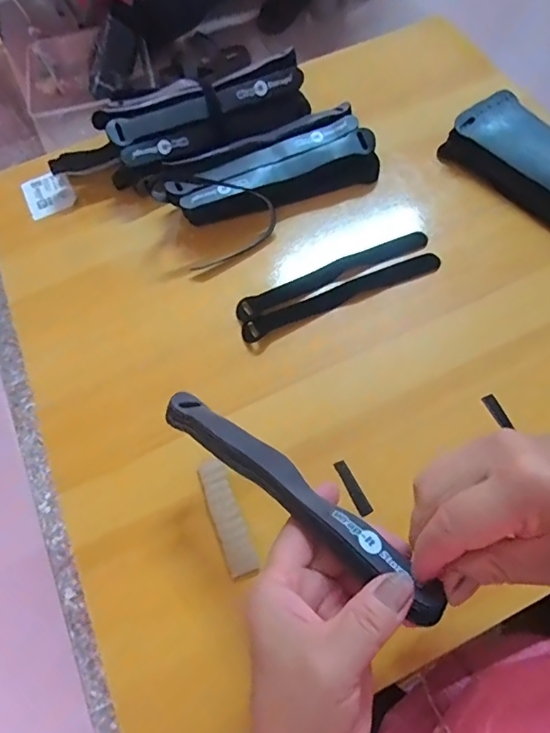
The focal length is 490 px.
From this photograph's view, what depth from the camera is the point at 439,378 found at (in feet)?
1.325

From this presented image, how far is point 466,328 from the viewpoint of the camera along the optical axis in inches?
16.85

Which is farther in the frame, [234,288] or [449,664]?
[234,288]

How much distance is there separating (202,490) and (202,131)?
1.147ft

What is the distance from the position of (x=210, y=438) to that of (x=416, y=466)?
0.171 m

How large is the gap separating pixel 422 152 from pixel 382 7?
4.534 ft

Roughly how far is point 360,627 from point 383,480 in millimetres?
165

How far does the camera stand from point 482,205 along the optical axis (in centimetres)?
47.6

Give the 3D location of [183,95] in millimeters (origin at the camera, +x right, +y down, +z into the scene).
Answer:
(-91, -270, 484)

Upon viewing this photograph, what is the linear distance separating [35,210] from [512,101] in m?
0.507

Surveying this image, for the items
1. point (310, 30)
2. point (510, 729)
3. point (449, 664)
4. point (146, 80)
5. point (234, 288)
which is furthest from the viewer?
point (310, 30)

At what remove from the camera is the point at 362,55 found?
53.1 centimetres

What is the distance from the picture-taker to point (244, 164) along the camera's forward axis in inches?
18.23

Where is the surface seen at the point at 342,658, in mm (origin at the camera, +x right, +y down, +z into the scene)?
(29, 127, 211)

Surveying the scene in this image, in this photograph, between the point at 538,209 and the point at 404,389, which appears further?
the point at 538,209

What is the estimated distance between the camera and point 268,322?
43.2cm

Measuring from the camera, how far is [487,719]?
25.2cm

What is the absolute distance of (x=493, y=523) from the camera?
206 mm

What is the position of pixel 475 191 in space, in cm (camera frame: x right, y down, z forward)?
(19.9, -17.4, 48.2)

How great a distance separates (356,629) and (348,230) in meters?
0.370

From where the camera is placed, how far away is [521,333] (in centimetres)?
43.0

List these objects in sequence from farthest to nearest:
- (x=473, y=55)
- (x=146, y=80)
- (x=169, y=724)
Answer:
(x=146, y=80), (x=473, y=55), (x=169, y=724)
